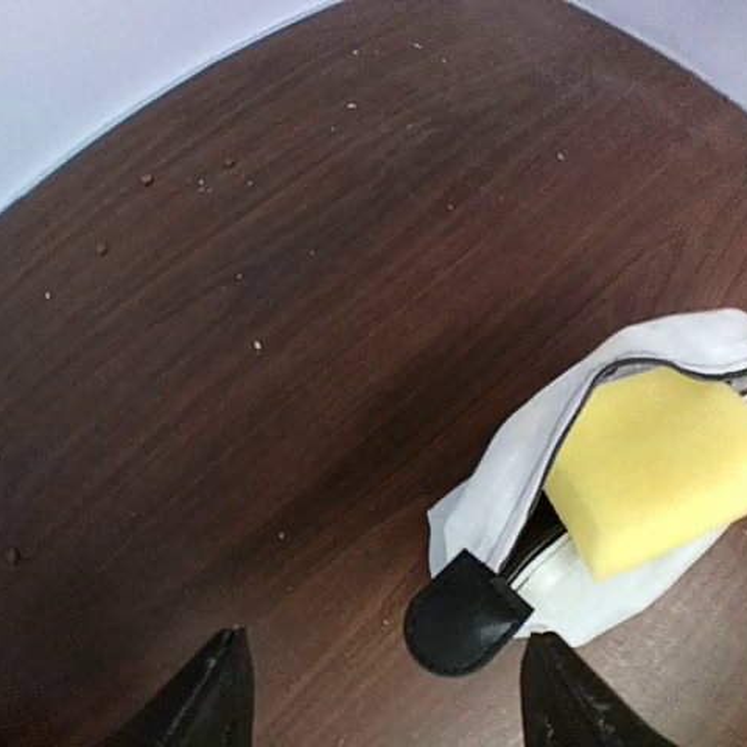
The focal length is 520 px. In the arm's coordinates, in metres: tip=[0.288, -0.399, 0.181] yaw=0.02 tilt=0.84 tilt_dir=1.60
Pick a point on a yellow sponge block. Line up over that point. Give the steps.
Yellow sponge block: pixel (668, 458)
Where the gripper would land: (392, 628)
Gap right in the picture ≈ 0.098 m
Gap up in the picture ≈ 0.056 m
Picture right, in the arm's axes = (cos(yaw), sin(yaw)) = (cos(0.02), sin(0.02)) = (1.000, 0.020)
Picture up, in the arm's axes = (-sin(yaw), cos(yaw)) = (-0.020, 1.000)
Move = gap right × picture right + gap up × picture up = 0.098 × (1.000, 0.020) + 0.056 × (-0.020, 1.000) = (0.097, 0.058) m
Goal = tip + move = (0.288, -0.399) + (0.097, 0.058) = (0.385, -0.341) m
Distance to move = √(0.097² + 0.058²) = 0.113 m
Lined up before the move (within 0.02 m)? 0.113 ≥ 0.02, so no
